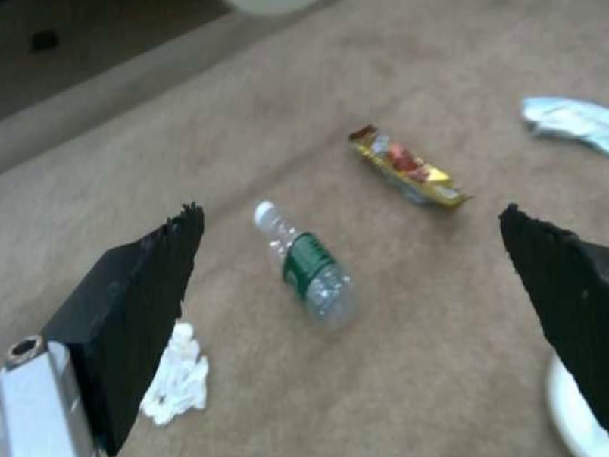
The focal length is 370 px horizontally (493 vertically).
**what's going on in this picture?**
two black gripper fingers reach in from the sides over a brown surface with a small green-labelled bottle, a shiny gold wrapper and some crumpled white scraps on it.

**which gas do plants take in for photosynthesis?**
carbon dioxide

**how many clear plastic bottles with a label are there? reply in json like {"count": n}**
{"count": 1}

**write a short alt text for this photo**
a robot gripper's view of litter scattered over a brown surface.

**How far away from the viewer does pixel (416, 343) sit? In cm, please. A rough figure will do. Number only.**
43

